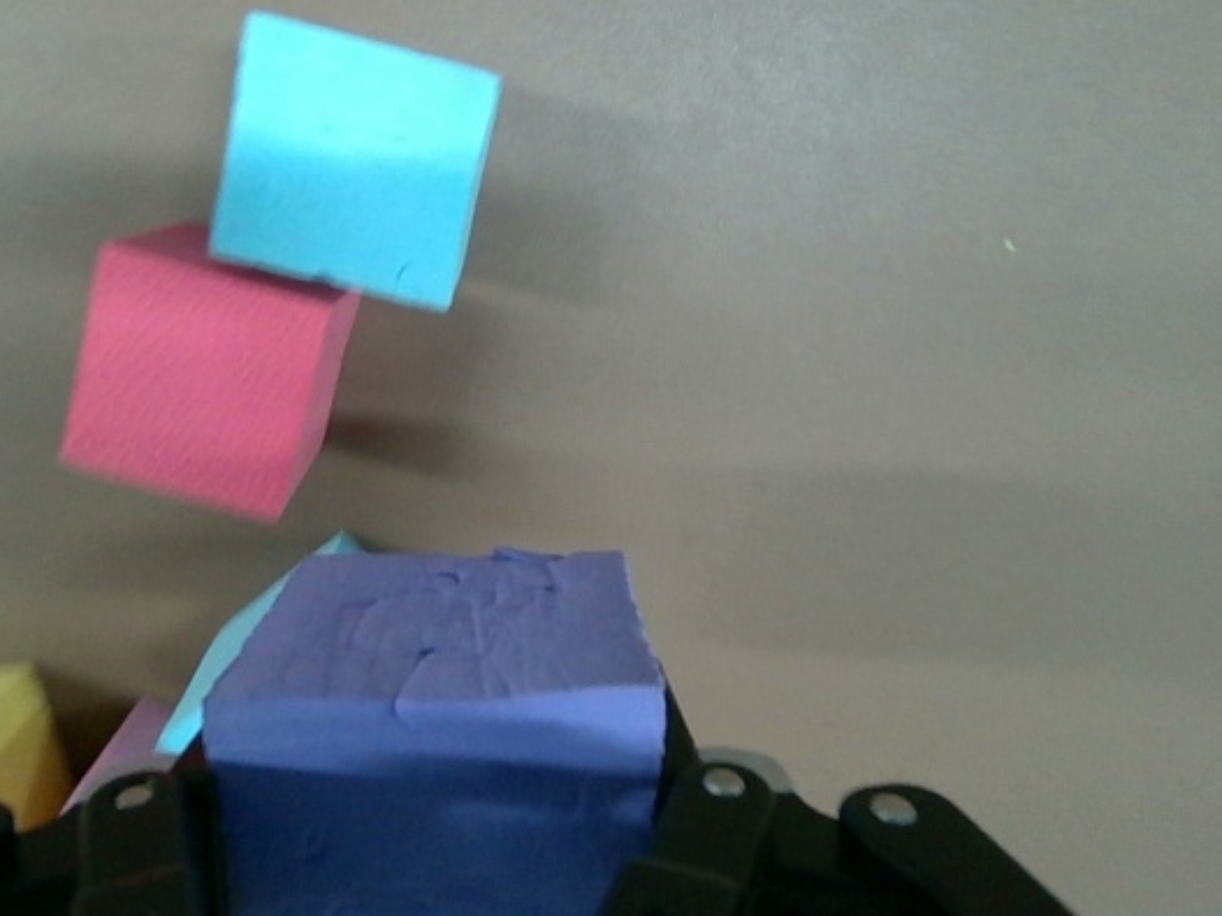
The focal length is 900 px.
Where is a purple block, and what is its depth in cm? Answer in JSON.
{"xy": [439, 729], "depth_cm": 11.6}
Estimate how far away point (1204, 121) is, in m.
0.263
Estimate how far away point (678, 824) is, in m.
0.104
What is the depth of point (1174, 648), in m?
0.304
